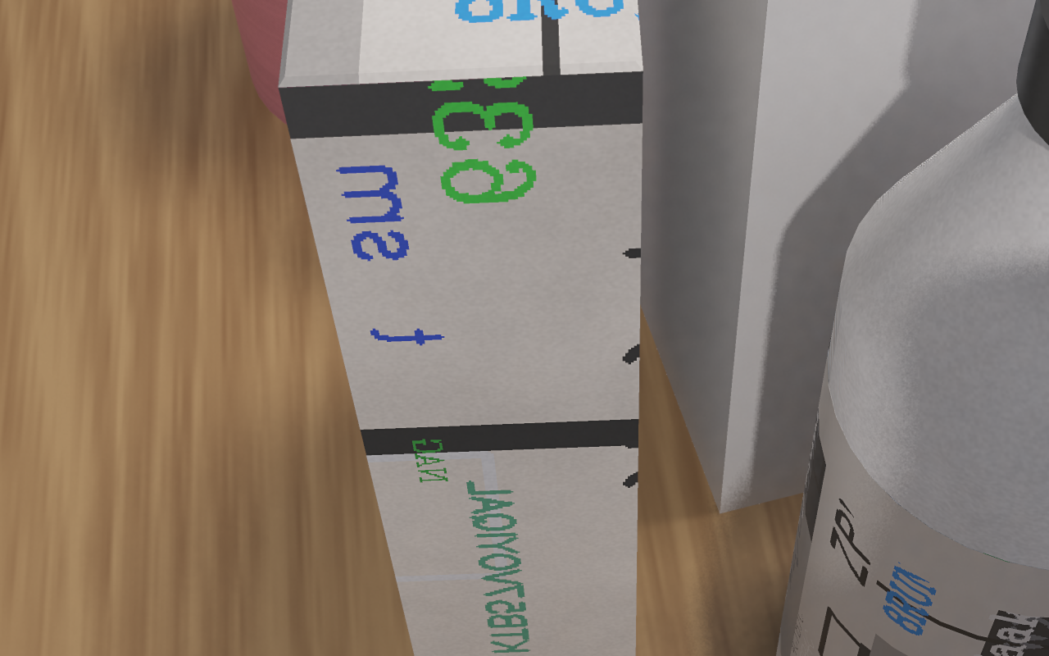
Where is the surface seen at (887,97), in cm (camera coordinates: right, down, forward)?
(5.6, -3.5, 24.8)

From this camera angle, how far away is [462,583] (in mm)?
269

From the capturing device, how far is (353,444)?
35.4cm

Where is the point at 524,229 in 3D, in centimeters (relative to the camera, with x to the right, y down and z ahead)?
(0.0, -1.2, 19.6)

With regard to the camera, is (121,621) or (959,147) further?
(121,621)

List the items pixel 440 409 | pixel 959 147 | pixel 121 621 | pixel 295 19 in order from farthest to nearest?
pixel 121 621 > pixel 440 409 > pixel 959 147 > pixel 295 19

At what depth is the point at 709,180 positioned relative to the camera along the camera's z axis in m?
0.282

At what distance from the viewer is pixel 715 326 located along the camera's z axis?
303 millimetres

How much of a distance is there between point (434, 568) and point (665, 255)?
0.320 ft

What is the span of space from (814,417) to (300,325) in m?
0.124

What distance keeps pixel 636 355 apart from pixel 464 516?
49 mm

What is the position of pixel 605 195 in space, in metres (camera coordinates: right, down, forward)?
(0.010, -0.016, 0.192)

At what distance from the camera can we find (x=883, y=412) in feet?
0.691

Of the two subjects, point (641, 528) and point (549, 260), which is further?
point (641, 528)

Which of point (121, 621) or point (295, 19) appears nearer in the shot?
point (295, 19)

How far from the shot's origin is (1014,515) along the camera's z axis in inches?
8.07

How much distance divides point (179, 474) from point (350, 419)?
0.039m

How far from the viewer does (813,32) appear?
23.3 cm

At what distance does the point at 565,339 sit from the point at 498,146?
0.125ft

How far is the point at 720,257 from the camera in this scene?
287 mm

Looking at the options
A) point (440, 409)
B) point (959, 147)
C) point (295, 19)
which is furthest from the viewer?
point (440, 409)

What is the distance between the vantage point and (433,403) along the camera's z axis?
8.91 inches

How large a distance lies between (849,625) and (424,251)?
10.1cm
